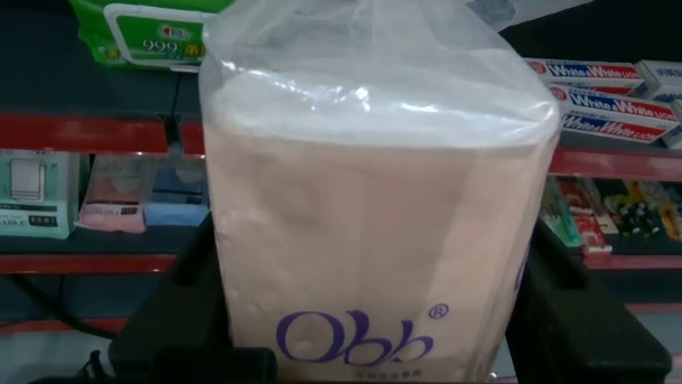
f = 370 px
Of point <633, 149> and point <44, 176>, which sits deeper in the scene?
(A) point <633, 149>
(B) point <44, 176>
B

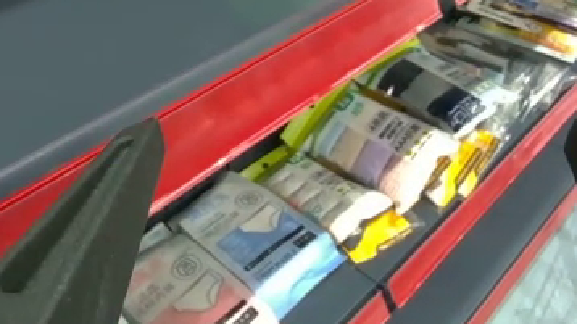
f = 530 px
Of point <44, 107> and point <323, 60>, which sits deeper in the scene?
(A) point <323, 60>
(B) point <44, 107>
A

